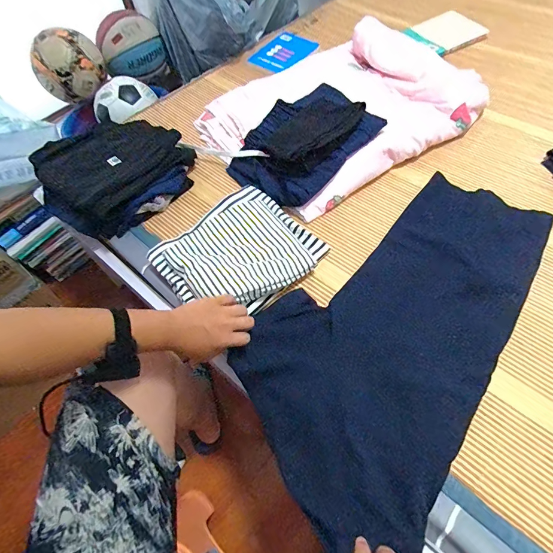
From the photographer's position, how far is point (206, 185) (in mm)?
803

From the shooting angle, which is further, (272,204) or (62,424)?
(272,204)

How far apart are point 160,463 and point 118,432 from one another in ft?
0.286

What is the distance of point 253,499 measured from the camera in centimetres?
85.7

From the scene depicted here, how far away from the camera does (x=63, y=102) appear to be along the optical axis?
1112 mm

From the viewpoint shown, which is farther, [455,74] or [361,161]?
[455,74]

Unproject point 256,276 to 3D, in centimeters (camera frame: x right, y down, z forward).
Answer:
(-3.4, 0.1, 58.9)

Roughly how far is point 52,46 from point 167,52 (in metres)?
0.357

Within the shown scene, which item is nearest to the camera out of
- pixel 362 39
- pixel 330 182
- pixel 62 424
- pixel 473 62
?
pixel 62 424

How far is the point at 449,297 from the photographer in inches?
23.41

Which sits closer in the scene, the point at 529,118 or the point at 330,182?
the point at 330,182

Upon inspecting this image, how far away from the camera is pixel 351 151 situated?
28.39 inches

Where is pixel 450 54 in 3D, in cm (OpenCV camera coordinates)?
(53.9, -68.9, 106.2)

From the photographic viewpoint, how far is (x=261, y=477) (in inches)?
34.40

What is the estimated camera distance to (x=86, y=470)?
0.443m

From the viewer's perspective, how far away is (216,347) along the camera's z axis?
49.6 cm

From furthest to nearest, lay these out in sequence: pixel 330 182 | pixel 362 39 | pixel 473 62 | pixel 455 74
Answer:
pixel 473 62, pixel 362 39, pixel 455 74, pixel 330 182

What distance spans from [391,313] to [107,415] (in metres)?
0.463

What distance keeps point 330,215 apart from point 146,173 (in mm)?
401

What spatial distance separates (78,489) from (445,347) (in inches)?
22.05

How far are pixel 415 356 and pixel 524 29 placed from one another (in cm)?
127.1

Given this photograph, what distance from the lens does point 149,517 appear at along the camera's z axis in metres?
0.474

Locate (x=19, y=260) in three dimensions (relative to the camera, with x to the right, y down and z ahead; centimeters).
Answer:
(-79.1, -5.1, 105.4)
